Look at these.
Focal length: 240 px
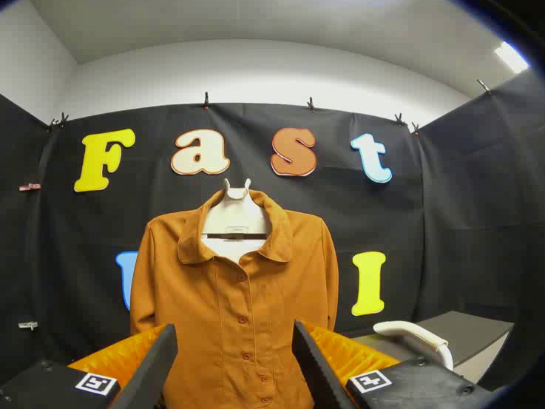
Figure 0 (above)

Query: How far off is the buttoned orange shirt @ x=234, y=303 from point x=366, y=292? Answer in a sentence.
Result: The distance from point x=366, y=292 to the buttoned orange shirt @ x=234, y=303 is 29.3 in.
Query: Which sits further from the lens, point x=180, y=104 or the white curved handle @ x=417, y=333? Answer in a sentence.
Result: Of the white curved handle @ x=417, y=333 and point x=180, y=104, the one with the larger depth is point x=180, y=104.
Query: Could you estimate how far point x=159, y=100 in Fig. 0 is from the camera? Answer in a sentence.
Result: The distance between the lens and point x=159, y=100 in Fig. 0 is 39.3 in.
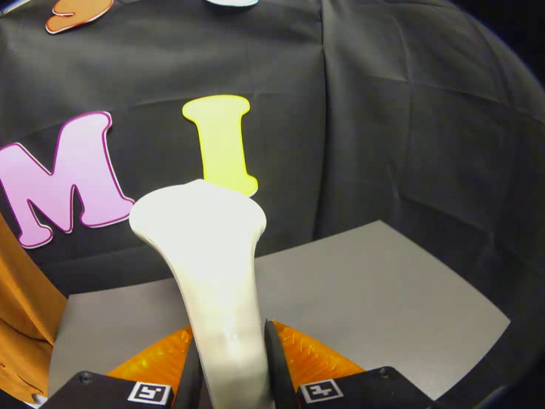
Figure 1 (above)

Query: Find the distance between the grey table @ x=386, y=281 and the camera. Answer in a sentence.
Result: Measured from the camera, the grey table @ x=386, y=281 is 11.1 in away.
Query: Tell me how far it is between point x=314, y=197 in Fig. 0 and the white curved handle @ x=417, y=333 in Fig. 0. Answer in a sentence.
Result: The actual distance between point x=314, y=197 in Fig. 0 and the white curved handle @ x=417, y=333 in Fig. 0 is close to 27.5 in.
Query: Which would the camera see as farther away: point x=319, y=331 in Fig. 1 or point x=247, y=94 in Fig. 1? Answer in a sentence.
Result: Depth comparison of point x=319, y=331 in Fig. 1 and point x=247, y=94 in Fig. 1: the farther is point x=247, y=94 in Fig. 1.
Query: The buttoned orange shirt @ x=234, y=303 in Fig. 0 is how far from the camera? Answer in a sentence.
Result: The range from the camera to the buttoned orange shirt @ x=234, y=303 in Fig. 0 is 16.3 in.
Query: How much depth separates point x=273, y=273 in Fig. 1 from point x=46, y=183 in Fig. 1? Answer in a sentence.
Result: The extra depth of point x=46, y=183 in Fig. 1 over point x=273, y=273 in Fig. 1 is 3.8 in.
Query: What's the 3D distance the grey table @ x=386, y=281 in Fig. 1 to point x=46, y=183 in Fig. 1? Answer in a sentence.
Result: The straight-line distance between the grey table @ x=386, y=281 in Fig. 1 and point x=46, y=183 in Fig. 1 is 29.6 in.
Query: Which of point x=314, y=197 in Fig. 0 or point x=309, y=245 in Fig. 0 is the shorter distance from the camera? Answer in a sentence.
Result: Between point x=314, y=197 in Fig. 0 and point x=309, y=245 in Fig. 0, the one closer to the camera is point x=309, y=245 in Fig. 0.
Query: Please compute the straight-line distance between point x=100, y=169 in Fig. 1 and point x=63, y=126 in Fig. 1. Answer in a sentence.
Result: Point x=100, y=169 in Fig. 1 and point x=63, y=126 in Fig. 1 are 6.8 in apart.
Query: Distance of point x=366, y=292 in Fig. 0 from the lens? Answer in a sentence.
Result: The depth at point x=366, y=292 in Fig. 0 is 36.8 in.
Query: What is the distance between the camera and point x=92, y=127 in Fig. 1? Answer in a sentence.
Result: The range from the camera to point x=92, y=127 in Fig. 1 is 17.0 in.
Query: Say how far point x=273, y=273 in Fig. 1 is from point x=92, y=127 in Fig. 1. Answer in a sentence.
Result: As the crow flies, point x=273, y=273 in Fig. 1 to point x=92, y=127 in Fig. 1 is 21.5 in.
